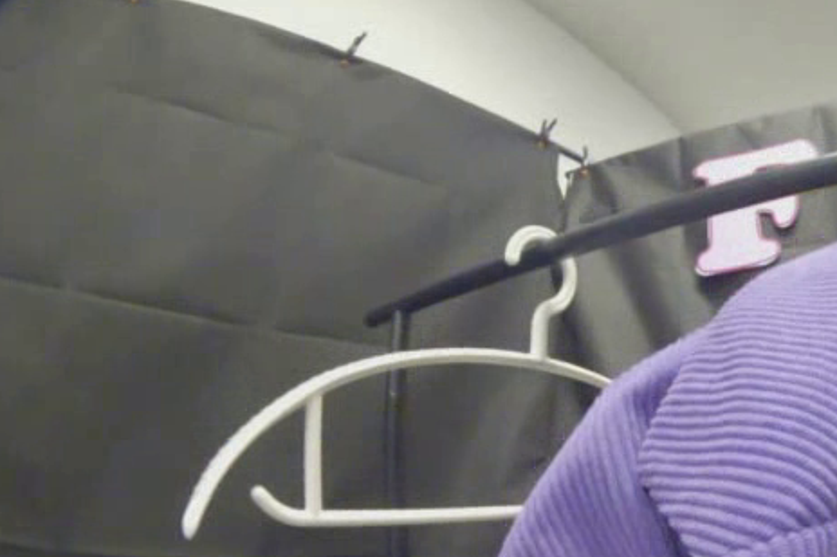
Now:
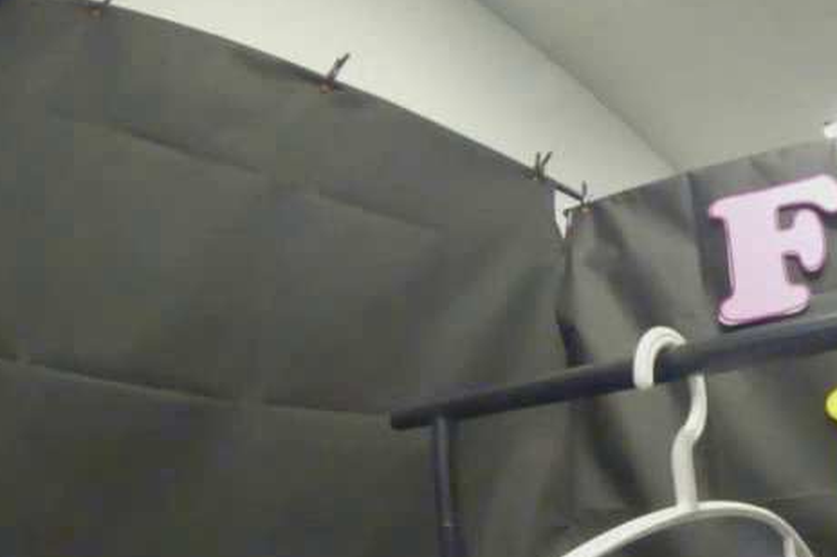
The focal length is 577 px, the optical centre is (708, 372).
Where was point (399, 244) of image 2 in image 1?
[407, 199]
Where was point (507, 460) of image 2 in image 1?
[491, 396]
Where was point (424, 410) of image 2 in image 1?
[387, 306]
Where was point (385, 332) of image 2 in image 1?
[388, 275]
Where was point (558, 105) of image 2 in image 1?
[575, 79]
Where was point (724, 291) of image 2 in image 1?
[701, 244]
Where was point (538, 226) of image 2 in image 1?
[540, 185]
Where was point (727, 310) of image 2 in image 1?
[703, 263]
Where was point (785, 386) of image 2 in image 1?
hidden
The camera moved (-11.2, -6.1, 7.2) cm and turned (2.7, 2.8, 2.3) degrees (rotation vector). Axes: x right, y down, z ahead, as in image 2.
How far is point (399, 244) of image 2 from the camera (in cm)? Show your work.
In image 1: (407, 199)
Lens distortion: too large to triangulate
Estimated depth ≈ 91.9 cm
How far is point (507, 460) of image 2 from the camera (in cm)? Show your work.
In image 1: (491, 396)
Lens distortion: too large to triangulate
Estimated depth ≈ 94.1 cm
